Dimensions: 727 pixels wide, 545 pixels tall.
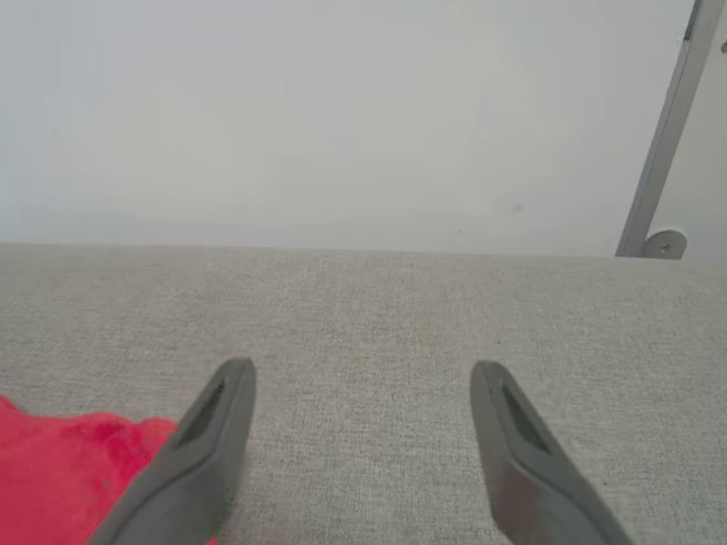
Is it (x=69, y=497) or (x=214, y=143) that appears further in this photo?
(x=214, y=143)

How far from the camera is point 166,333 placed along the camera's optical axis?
10.43 inches

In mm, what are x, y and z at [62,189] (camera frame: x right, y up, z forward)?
(-287, 79, 514)

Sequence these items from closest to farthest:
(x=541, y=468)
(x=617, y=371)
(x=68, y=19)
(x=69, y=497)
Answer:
(x=541, y=468) < (x=69, y=497) < (x=617, y=371) < (x=68, y=19)

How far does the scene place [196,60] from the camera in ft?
1.448

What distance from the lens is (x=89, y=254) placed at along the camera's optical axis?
348mm

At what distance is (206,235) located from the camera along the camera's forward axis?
53.2 centimetres

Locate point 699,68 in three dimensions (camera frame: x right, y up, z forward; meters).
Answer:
(0.301, 0.183, 0.489)

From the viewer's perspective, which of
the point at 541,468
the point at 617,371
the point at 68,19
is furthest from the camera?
the point at 68,19

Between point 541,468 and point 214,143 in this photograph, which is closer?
point 541,468

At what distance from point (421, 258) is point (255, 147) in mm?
222

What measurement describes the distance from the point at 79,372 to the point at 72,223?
345mm

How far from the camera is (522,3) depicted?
409 millimetres

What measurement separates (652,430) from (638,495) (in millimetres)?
36

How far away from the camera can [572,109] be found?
17.76 inches

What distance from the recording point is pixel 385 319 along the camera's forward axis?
0.276 m

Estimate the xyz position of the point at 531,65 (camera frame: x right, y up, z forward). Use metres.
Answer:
(0.132, 0.163, 0.433)

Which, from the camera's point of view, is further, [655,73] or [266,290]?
[655,73]

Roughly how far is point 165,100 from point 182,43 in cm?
5.1

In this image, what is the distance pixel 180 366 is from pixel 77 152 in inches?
13.40

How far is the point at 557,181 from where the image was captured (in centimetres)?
48.7

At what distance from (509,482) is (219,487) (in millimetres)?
44

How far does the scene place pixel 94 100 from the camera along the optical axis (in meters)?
0.465
